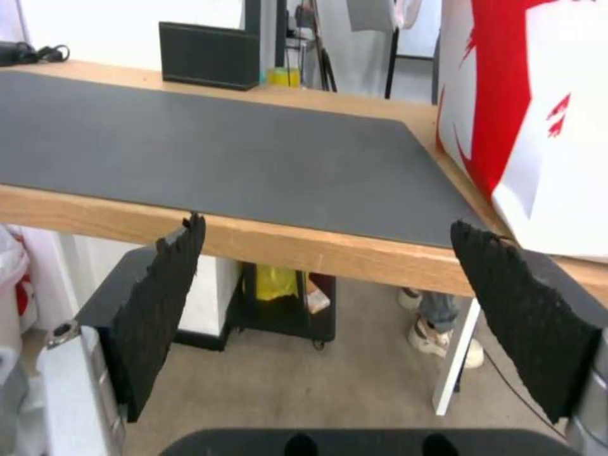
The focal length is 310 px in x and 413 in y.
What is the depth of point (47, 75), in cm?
62.2
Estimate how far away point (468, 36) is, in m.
0.281
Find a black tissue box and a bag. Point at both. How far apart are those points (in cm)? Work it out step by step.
Black tissue box: at (206, 56), depth ≈ 68.2 cm
Bag: at (524, 68), depth ≈ 22.0 cm
Offset in the image plane ≈ 42.6 cm
Depth offset = 68.2 - 22.0 = 46.2 cm
Distance = sqrt(offset in the image plane^2 + depth offset^2) = sqrt(42.6^2 + 46.2^2) = 62.8 cm
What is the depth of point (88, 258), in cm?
106.5
